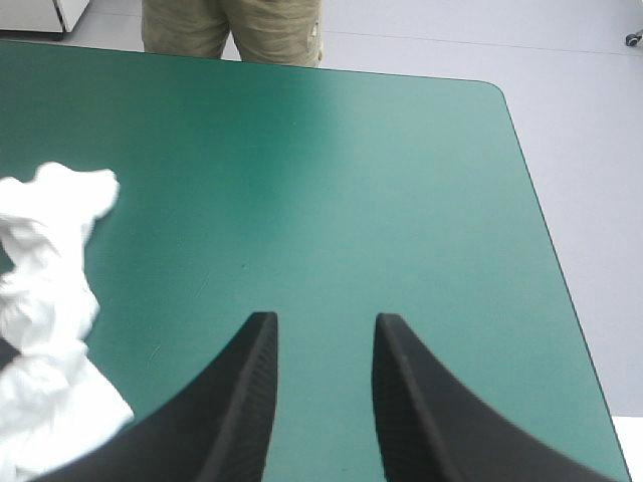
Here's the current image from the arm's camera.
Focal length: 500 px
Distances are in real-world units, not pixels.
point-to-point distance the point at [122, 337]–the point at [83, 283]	65mm
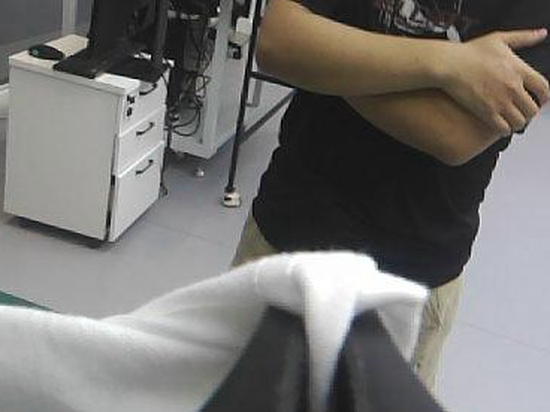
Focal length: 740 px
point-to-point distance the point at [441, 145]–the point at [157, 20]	1911mm
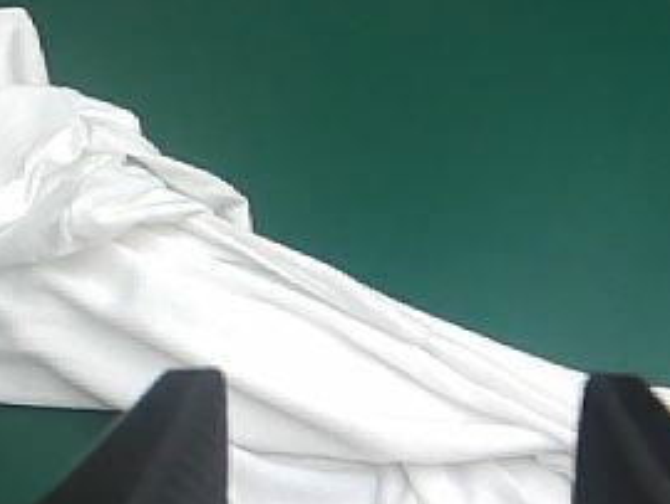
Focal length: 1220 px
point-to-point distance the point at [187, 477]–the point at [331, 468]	428mm
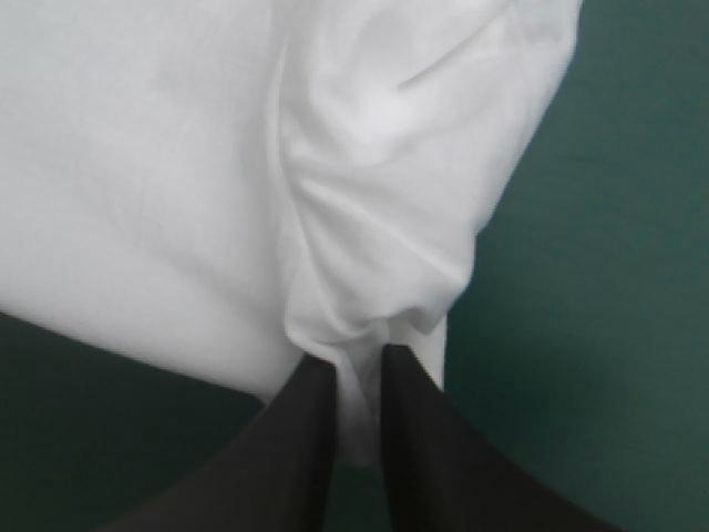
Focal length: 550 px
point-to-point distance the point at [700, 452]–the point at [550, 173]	83mm
